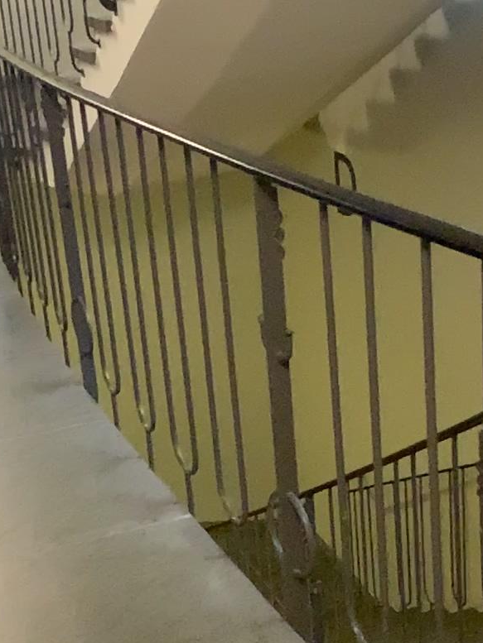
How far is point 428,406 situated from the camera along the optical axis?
2.05 metres

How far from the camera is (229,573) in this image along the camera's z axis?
9.13 feet

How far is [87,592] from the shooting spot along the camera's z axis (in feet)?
8.99

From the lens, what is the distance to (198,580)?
9.05 ft

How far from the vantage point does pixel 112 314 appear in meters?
3.34

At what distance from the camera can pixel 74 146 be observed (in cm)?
337
